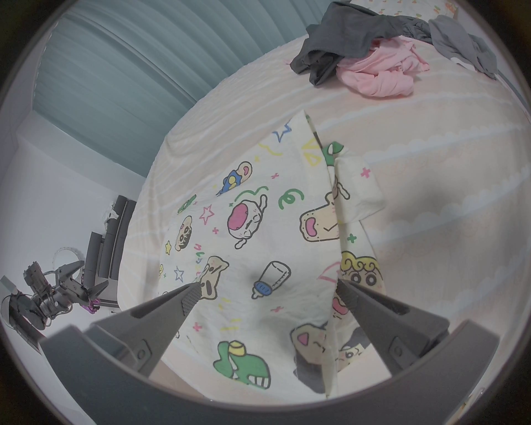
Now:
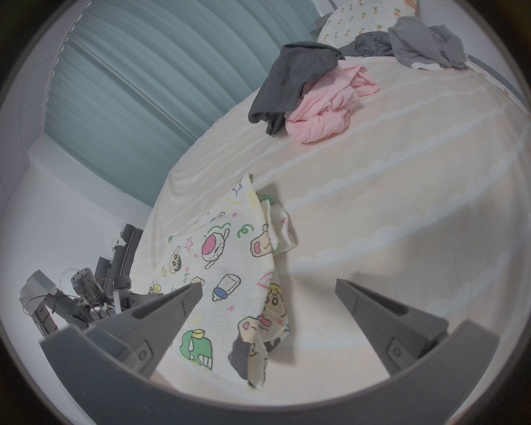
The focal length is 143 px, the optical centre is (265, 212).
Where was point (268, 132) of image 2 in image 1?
[312, 81]
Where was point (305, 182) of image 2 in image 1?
[382, 135]
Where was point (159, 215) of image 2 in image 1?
[157, 181]
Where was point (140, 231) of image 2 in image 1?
[133, 202]
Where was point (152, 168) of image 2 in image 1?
[147, 134]
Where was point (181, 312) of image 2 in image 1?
on the gripper
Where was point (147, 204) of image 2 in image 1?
[141, 175]
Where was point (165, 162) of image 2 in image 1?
[161, 127]
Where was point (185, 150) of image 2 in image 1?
[184, 113]
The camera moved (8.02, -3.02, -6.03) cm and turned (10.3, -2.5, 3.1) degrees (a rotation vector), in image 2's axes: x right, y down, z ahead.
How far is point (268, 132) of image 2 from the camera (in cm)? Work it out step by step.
Same point in image 1: (312, 81)
Lens distortion: too large to triangulate
Depth ~ 29.6 cm
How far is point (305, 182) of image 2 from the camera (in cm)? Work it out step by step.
Same point in image 1: (382, 135)
Lens distortion: too large to triangulate
Depth ~ 19.0 cm
